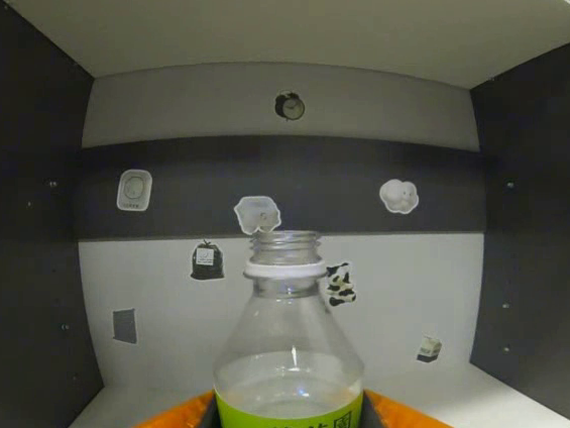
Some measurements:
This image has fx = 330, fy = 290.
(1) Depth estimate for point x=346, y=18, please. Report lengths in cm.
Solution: 25.3 cm
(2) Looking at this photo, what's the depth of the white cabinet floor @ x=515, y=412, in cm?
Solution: 20.9 cm
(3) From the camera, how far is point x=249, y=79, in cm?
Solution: 34.4 cm
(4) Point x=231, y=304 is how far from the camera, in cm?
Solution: 32.2 cm
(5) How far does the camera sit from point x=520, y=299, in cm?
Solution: 28.4 cm
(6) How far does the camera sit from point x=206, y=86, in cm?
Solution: 33.7 cm
